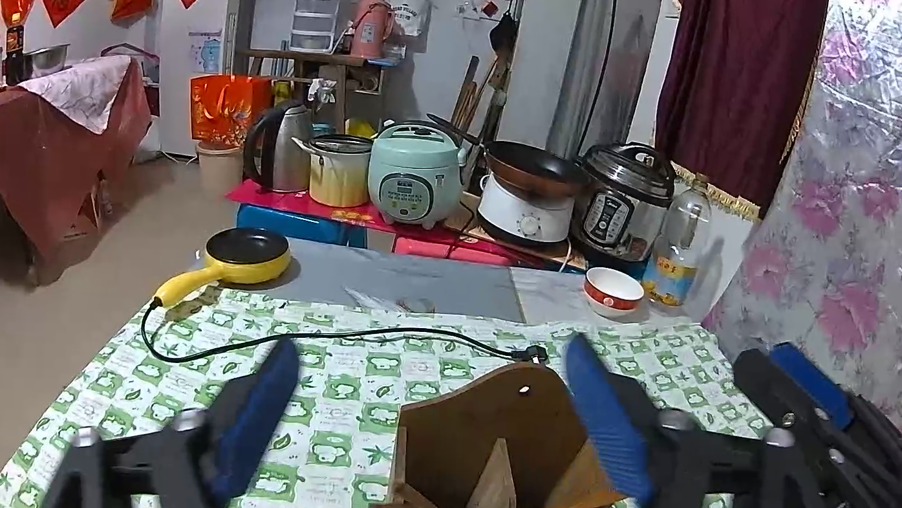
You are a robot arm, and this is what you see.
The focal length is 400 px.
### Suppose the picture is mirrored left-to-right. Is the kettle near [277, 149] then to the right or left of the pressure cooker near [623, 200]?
Right.

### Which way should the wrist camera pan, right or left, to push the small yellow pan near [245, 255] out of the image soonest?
Right.

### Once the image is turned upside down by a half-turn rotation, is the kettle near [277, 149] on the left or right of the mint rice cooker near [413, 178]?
Right.

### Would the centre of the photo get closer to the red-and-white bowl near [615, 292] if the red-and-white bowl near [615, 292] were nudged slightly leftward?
Yes.

